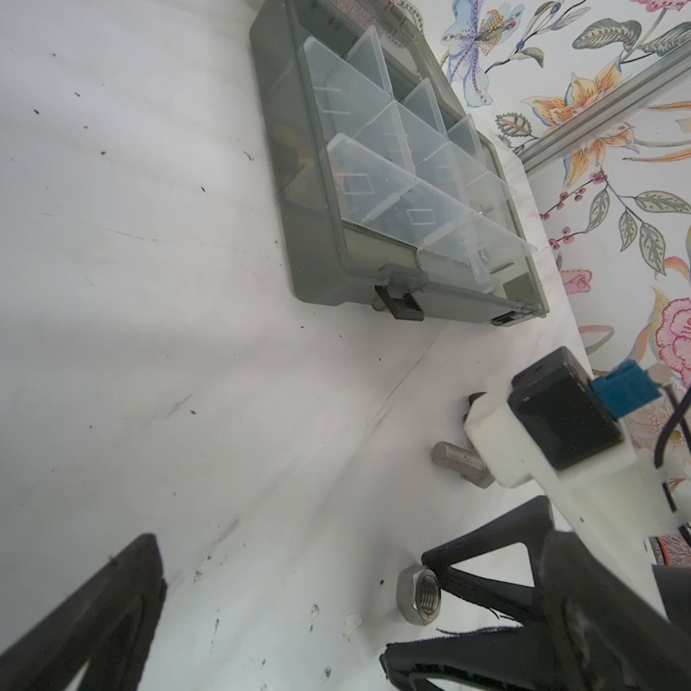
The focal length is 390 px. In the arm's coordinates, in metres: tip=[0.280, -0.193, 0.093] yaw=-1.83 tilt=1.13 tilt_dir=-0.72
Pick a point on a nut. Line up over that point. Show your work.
Nut: at (418, 586)
Spot straight below the gripper: (198, 558)
Gap right in the picture ~ 0.120 m
Gap up in the picture ~ -0.015 m
Picture right, in the arm's axes = (cos(yaw), sin(yaw)) = (cos(-1.83), sin(-1.83)) = (-0.256, -0.967)
Picture up, in the arm's axes = (-sin(yaw), cos(yaw)) = (0.967, -0.256)
Move = gap right * picture right + gap up * picture up = 0.120 * (-0.256, -0.967) + (-0.015) * (0.967, -0.256) = (-0.045, -0.112) m
New position = tip + move = (0.280, -0.193) + (-0.045, -0.112) = (0.235, -0.305) m
Distance to move = sqrt((-0.045)**2 + (-0.112)**2) = 0.121 m
Lined up already (within 0.02 m)? 0.121 >= 0.02, so no
